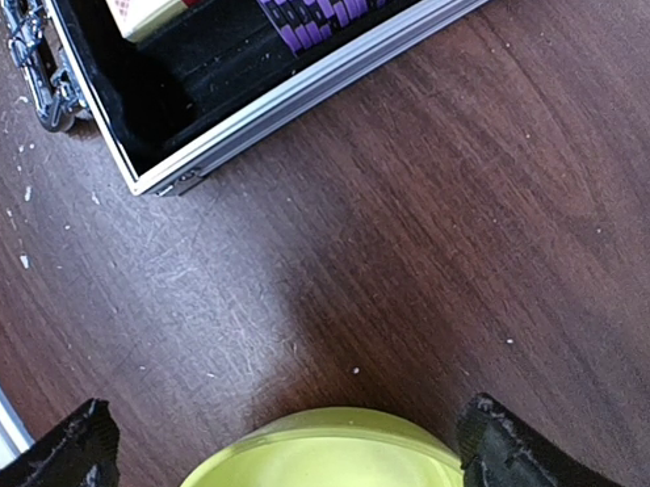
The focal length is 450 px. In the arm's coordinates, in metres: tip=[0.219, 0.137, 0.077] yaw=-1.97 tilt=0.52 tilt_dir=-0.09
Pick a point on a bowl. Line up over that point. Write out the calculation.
Bowl: at (314, 454)
Where the gripper would land: (319, 347)
Gap right in the picture ≈ -0.002 m
Gap up in the picture ≈ -0.045 m
Picture right, in the arm's axes = (cos(yaw), sin(yaw)) = (cos(-1.97), sin(-1.97)) = (-0.389, -0.921)
Picture up, in the arm's axes = (-sin(yaw), cos(yaw)) = (0.921, -0.389)
Move = gap right · picture right + gap up · picture up = -0.002 · (-0.389, -0.921) + (-0.045) · (0.921, -0.389) = (-0.041, 0.019) m
Goal = tip + move = (0.219, 0.137) + (-0.041, 0.019) = (0.178, 0.156) m
Distance to move = √((-0.041)² + 0.019²) = 0.045 m
Lined up to begin with (within 0.02 m)? 0.045 ≥ 0.02, so no
